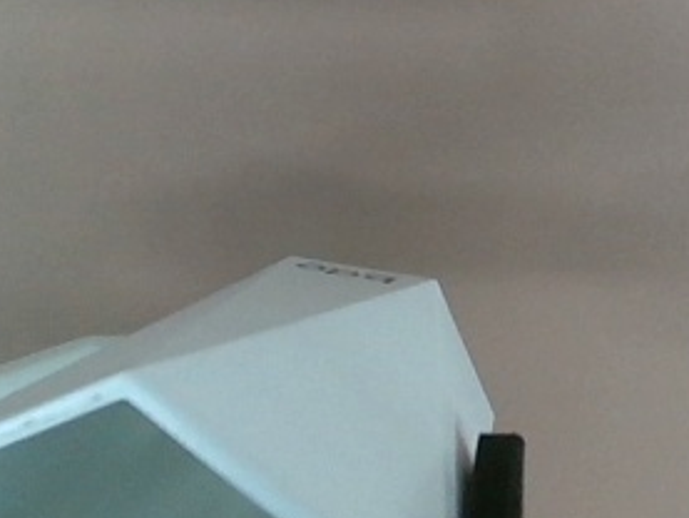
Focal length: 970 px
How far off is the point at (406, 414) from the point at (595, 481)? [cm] My estimate is 19 cm.
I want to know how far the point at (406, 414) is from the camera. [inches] Estimated at 6 in.
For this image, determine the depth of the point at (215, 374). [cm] About 14 cm from the camera.
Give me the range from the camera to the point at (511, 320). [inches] It's roughly 12 in from the lens.
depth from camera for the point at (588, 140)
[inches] Maybe 11 in.
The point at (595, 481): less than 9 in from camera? no
